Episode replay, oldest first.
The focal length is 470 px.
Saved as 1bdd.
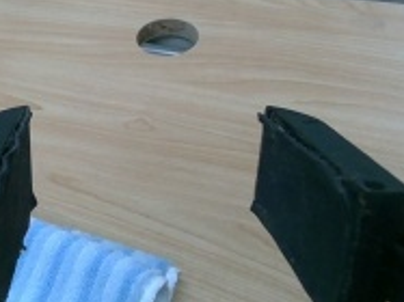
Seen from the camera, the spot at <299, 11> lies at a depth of 40 cm.
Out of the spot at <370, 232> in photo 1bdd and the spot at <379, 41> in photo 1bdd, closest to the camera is the spot at <370, 232> in photo 1bdd.
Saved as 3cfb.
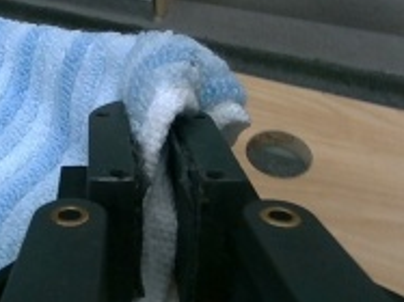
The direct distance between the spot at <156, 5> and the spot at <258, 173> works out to 126 cm.
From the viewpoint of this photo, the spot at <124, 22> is 153 cm away.
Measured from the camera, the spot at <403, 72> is 141 cm away.
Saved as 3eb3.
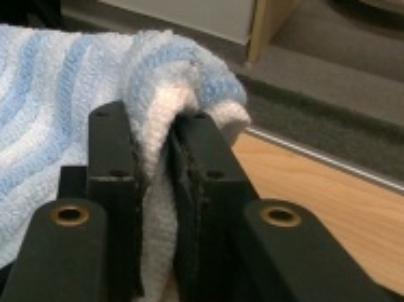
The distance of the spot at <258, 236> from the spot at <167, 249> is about 3 cm.
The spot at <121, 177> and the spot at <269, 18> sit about 148 cm from each other.
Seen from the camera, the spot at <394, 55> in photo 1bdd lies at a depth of 36 cm.
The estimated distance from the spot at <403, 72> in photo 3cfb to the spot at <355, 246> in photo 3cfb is 119 cm.
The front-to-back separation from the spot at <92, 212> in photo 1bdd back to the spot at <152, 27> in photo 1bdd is 12 cm.
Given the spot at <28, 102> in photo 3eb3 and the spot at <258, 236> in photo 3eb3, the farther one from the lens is the spot at <28, 102> in photo 3eb3.
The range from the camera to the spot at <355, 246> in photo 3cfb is 33 cm.
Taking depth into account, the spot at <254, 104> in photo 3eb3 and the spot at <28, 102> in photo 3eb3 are 130 cm apart.
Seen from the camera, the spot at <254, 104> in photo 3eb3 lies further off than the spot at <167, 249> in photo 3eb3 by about 134 cm.
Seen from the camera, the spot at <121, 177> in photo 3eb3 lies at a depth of 8 cm.
